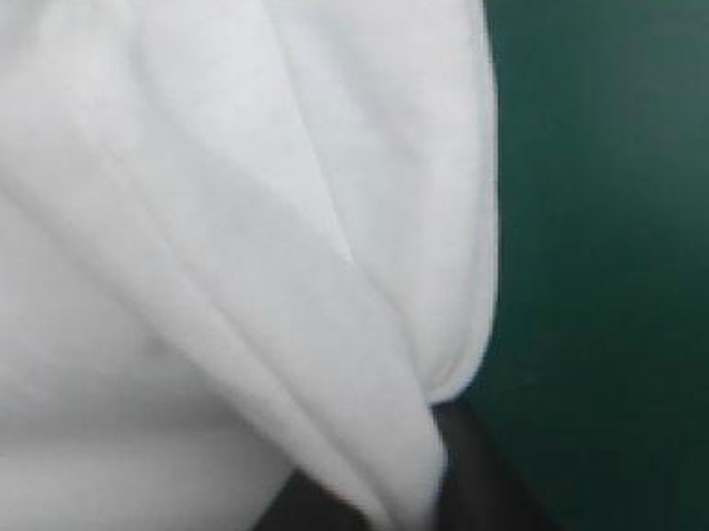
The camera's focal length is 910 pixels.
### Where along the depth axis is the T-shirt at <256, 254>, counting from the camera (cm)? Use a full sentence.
The T-shirt at <256, 254> is at a depth of 10.6 cm.

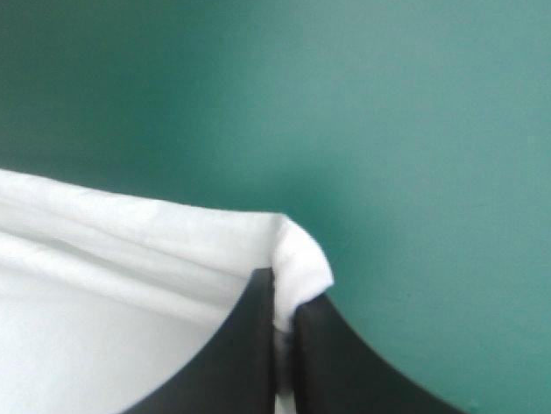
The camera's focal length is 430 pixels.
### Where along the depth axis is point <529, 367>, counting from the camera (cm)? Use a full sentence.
Point <529, 367> is at a depth of 23.7 cm.

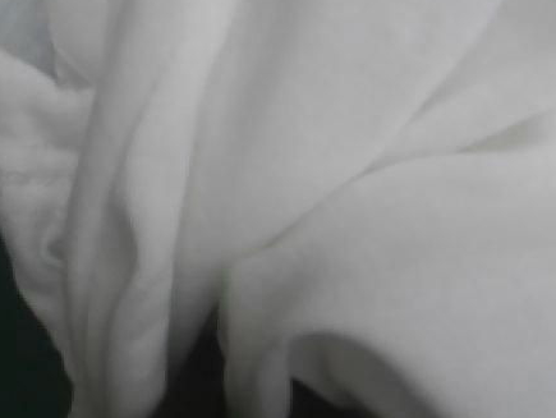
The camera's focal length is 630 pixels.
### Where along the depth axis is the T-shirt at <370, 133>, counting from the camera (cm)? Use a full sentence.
The T-shirt at <370, 133> is at a depth of 9.7 cm.

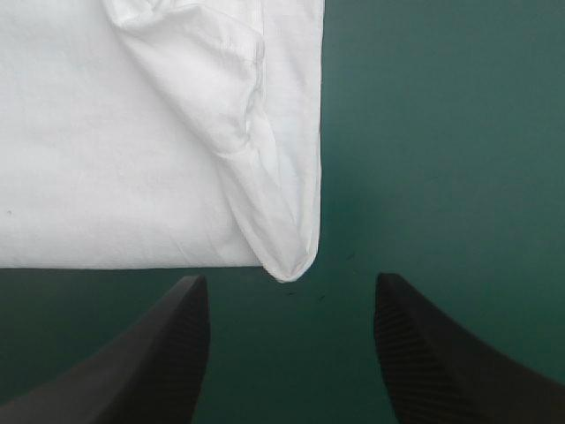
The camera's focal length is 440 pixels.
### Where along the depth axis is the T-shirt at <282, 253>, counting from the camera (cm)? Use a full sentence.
The T-shirt at <282, 253> is at a depth of 26.3 cm.

